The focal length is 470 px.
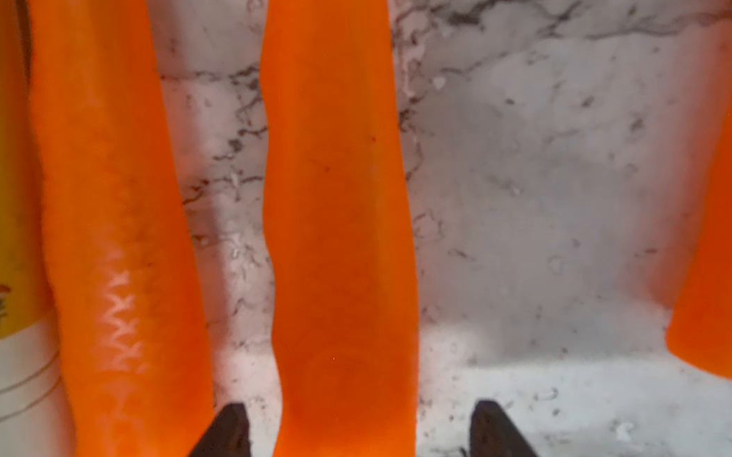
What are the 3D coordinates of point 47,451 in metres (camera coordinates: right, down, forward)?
(-0.067, 0.043, 0.103)

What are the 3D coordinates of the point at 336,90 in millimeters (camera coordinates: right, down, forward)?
(-5, -21, 73)

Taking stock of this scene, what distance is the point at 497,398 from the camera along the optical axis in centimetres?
11.8

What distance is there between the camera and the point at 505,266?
4.04 inches

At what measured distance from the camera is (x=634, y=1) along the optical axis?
79 mm

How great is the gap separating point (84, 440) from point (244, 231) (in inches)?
2.05

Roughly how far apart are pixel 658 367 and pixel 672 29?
70 millimetres

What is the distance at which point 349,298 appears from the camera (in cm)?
8.6

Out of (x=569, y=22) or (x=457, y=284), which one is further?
(x=457, y=284)

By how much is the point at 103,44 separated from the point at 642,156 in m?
0.10

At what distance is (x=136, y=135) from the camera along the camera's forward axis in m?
0.08

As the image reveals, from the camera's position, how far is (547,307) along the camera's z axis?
0.11 metres

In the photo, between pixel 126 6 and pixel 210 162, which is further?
pixel 210 162

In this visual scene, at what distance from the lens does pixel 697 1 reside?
0.08 meters

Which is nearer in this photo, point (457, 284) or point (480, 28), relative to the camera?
point (480, 28)

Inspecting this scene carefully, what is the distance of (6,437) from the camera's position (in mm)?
97

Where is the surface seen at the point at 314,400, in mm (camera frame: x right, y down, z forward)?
(-10, 30, 96)

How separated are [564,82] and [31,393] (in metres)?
0.12

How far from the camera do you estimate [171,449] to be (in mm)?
104

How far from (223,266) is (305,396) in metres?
0.03

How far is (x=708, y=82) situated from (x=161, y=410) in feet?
0.40
